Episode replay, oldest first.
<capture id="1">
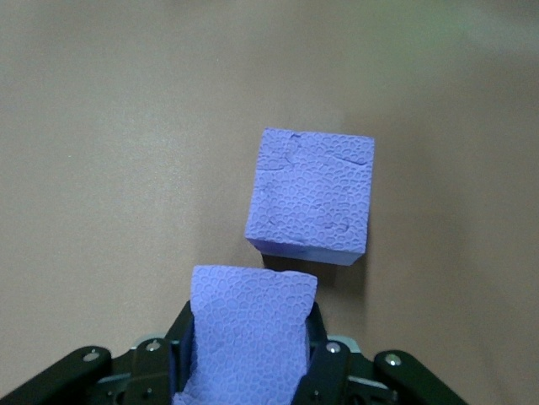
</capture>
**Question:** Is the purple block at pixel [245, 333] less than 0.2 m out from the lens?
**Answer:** Yes.

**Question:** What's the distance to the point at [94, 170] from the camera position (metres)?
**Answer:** 0.224

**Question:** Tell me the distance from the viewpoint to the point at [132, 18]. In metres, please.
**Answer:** 0.260

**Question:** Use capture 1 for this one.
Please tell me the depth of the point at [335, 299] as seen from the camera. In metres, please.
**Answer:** 0.214

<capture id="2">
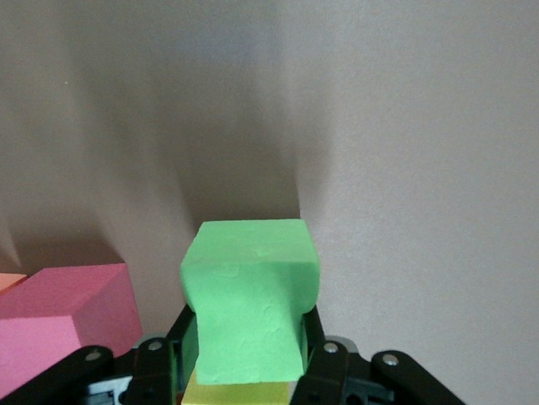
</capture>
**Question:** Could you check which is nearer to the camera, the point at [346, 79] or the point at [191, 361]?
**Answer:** point at [191, 361]

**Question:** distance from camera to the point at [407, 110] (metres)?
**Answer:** 0.183

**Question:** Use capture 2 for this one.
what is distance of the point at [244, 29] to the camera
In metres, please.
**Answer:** 0.175

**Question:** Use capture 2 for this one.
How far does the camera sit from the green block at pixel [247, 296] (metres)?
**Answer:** 0.138

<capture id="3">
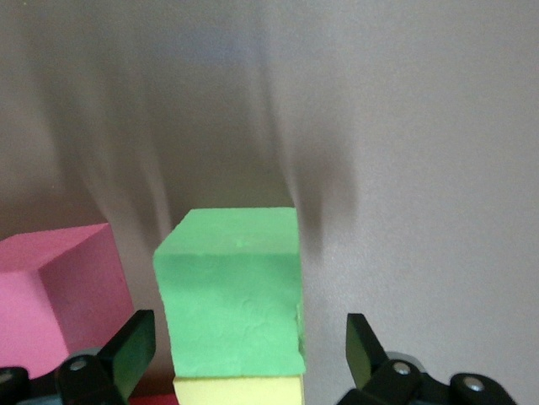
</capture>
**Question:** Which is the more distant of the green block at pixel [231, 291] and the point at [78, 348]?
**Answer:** point at [78, 348]

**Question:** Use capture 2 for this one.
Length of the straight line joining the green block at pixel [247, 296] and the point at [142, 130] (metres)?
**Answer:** 0.120

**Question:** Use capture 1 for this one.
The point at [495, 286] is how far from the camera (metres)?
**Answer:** 0.226

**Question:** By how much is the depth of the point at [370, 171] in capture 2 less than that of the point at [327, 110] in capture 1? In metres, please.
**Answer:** 0.058

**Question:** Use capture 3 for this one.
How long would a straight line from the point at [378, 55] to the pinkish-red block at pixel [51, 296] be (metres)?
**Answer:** 0.187

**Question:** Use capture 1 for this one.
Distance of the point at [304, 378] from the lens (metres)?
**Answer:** 0.093

